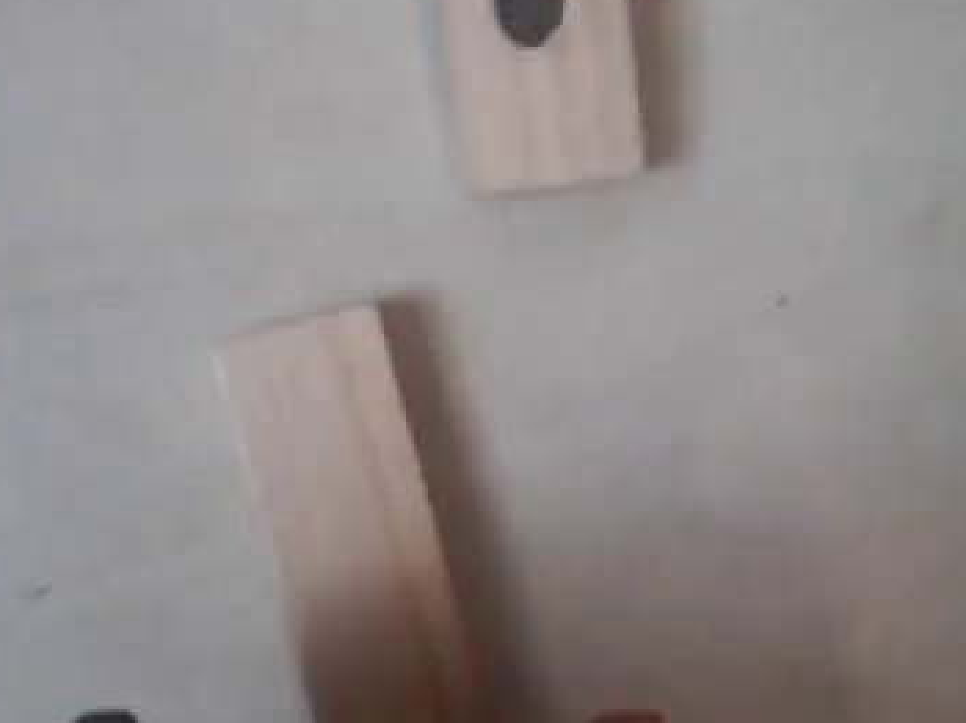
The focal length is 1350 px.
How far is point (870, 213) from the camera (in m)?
0.140
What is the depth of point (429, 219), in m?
0.140
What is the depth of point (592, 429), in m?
0.142
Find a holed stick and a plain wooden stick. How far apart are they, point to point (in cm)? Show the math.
Holed stick: at (534, 15), depth ≈ 12.9 cm
Plain wooden stick: at (376, 677), depth ≈ 14.0 cm
Difference across the image ≈ 6.6 cm
Depth difference = 14.0 − 12.9 = 1.1 cm
Total distance = √(difference across the image² + depth difference²) = √(6.6² + 1.1²) = 6.7 cm
